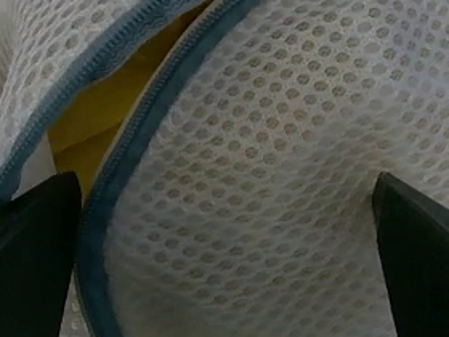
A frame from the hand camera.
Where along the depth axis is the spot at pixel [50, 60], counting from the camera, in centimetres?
12.1 centimetres
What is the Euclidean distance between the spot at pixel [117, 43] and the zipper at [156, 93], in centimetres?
1.4 centimetres
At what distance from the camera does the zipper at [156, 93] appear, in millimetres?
128 millimetres
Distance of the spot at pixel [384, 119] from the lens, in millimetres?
142 millimetres
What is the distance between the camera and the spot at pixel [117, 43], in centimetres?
11.7 centimetres
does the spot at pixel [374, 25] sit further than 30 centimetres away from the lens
no
